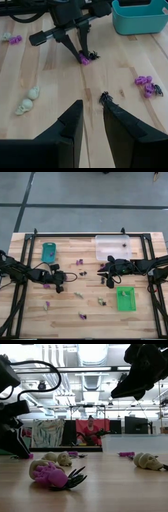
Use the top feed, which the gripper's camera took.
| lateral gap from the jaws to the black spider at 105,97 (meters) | right: 0.034 |
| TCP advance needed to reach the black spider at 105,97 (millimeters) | 170 |
